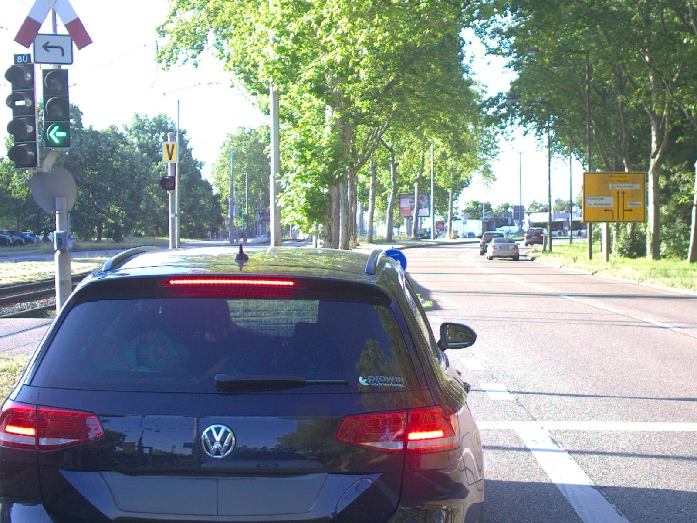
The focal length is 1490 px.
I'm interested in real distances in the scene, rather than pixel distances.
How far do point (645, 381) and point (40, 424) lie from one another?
1142cm

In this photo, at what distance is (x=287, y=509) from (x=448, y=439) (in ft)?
1.91

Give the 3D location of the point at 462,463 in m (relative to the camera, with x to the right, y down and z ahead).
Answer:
(0.38, 0.67, 5.02)

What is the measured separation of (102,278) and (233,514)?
3.71ft

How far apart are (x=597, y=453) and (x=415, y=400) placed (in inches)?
231

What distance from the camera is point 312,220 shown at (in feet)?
134

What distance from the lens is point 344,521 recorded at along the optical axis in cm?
473

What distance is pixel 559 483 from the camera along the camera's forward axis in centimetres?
918

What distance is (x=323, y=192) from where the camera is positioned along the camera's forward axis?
4076 cm

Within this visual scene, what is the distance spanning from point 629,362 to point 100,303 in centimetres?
1360

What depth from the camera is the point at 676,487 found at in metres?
8.99

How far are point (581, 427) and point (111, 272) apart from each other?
22.8ft

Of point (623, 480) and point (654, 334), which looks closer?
point (623, 480)

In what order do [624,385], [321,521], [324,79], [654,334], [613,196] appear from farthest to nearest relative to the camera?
[613,196]
[324,79]
[654,334]
[624,385]
[321,521]

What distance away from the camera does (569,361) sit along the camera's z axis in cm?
1792

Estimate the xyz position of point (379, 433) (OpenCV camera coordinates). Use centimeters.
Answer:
(10, 54, 476)

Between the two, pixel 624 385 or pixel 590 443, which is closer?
pixel 590 443

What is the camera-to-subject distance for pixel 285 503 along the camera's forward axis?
186 inches

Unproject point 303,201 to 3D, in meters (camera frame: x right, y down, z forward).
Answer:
(-1.23, -1.62, 40.80)

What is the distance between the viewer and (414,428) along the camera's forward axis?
15.9 feet

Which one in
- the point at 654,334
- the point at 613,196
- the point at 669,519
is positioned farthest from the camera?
the point at 613,196

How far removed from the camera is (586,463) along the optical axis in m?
10.0

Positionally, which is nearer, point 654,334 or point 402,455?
point 402,455
